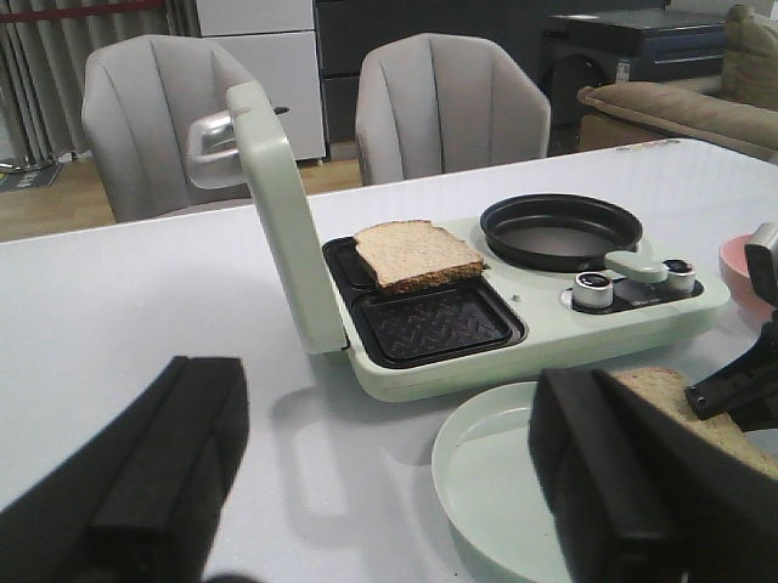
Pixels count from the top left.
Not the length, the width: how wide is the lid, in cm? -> Somewhere near 3.0 cm.
